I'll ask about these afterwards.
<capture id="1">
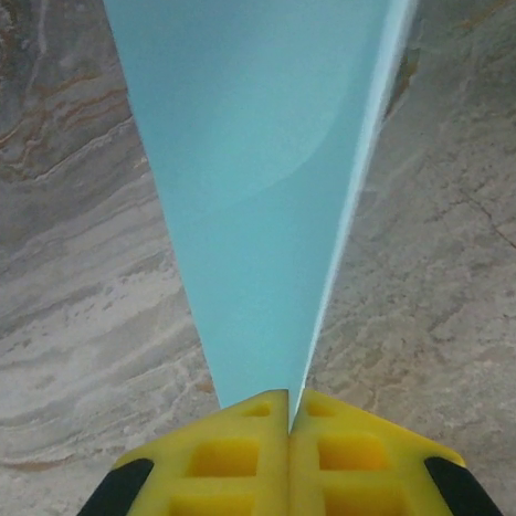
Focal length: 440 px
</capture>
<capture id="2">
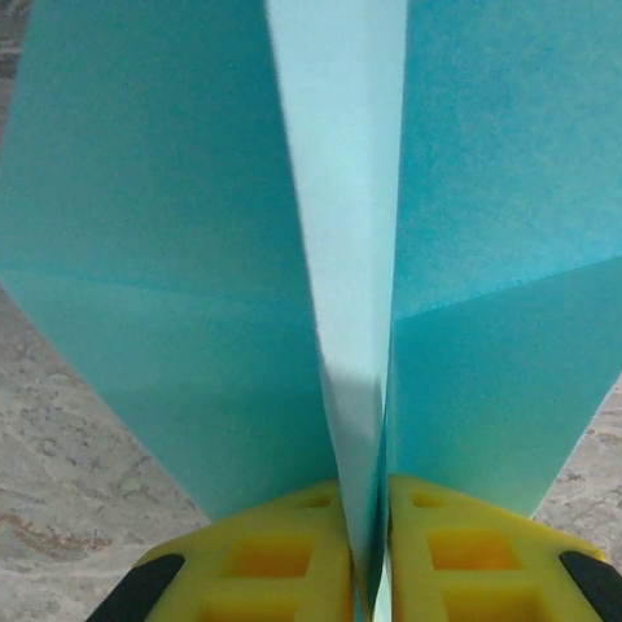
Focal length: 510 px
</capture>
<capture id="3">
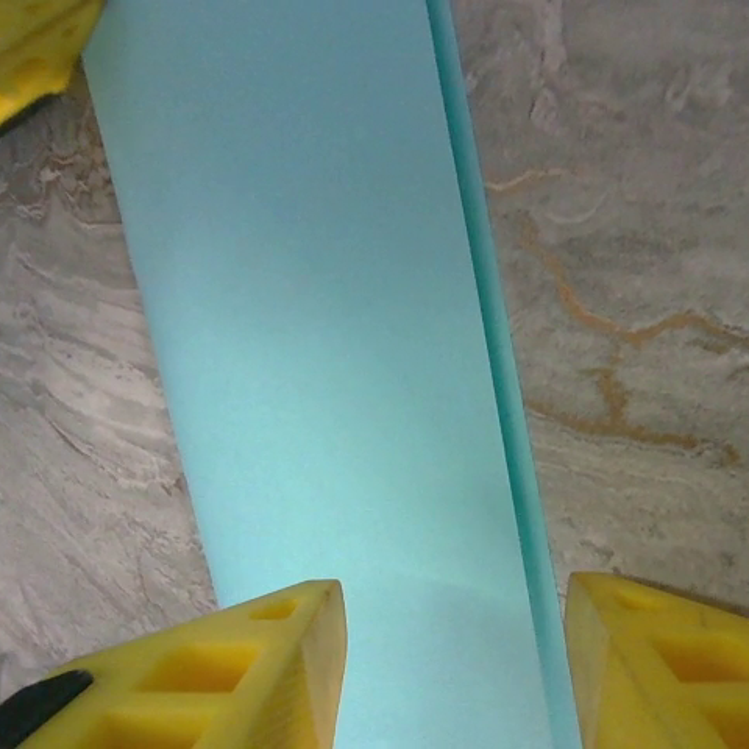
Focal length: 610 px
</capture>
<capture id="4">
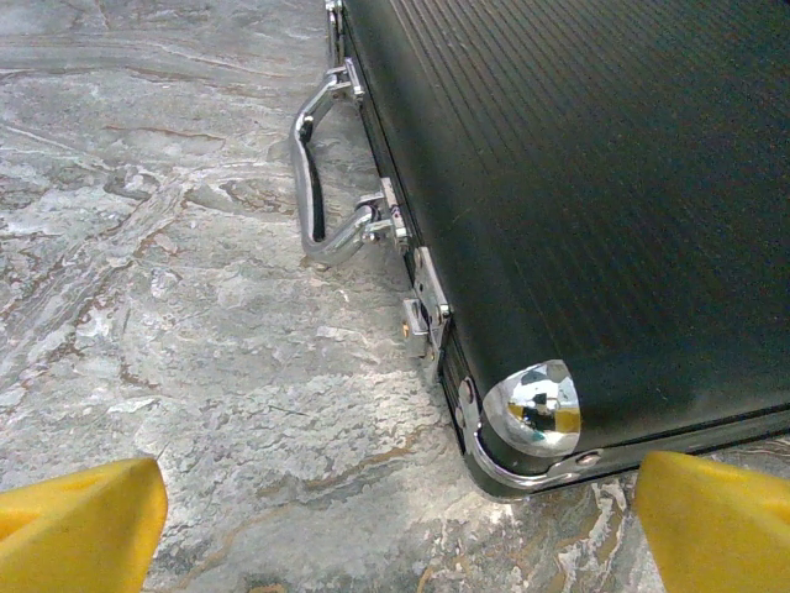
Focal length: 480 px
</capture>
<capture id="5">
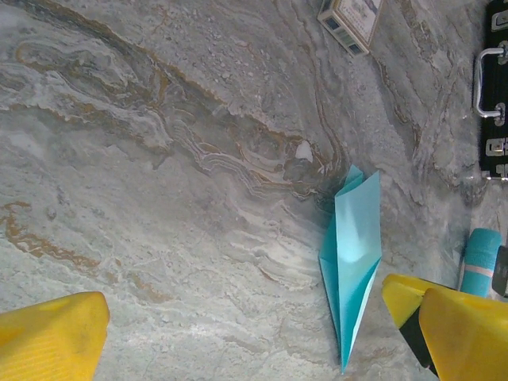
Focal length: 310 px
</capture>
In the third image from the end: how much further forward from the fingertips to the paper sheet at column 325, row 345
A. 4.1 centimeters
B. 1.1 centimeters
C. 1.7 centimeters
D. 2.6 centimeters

A. 4.1 centimeters

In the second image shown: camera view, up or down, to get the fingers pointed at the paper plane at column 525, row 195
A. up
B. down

A. up

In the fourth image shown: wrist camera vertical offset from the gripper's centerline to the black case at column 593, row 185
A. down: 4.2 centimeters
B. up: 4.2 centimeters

B. up: 4.2 centimeters

